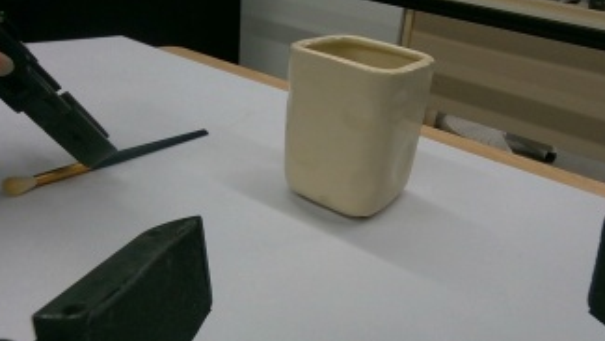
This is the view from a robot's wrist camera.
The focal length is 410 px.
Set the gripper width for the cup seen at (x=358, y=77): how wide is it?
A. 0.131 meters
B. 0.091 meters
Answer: B.
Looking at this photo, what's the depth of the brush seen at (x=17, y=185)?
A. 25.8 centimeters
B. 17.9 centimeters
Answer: A.
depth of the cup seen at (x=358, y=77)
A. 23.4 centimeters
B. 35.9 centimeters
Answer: A.
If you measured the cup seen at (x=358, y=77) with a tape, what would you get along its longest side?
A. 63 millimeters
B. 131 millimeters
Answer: B.
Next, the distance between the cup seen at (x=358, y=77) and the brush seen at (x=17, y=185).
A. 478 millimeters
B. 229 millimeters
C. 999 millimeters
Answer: B.
